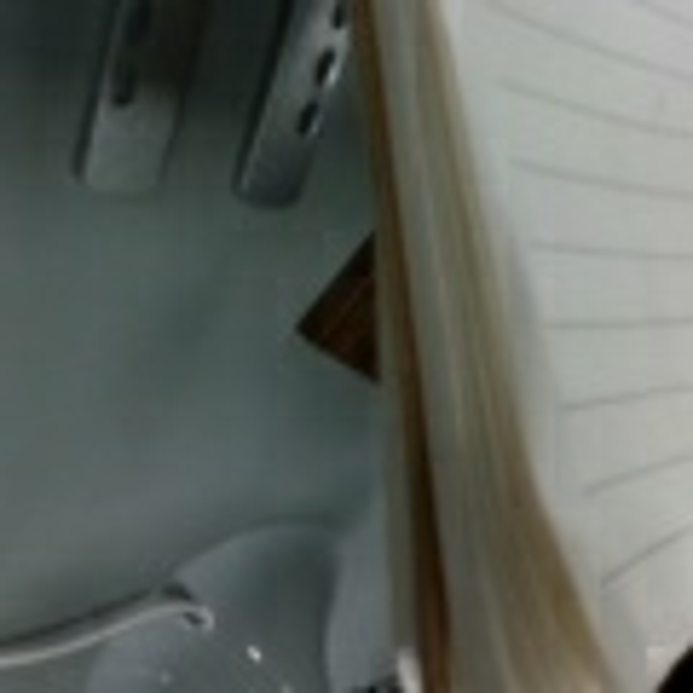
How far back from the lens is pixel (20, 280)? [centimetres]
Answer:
23.7
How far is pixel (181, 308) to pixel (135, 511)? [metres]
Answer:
0.081
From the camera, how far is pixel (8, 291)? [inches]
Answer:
9.3
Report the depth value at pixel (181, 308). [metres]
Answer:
0.276
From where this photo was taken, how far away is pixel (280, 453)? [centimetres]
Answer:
34.4
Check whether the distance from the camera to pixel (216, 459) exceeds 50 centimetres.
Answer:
no
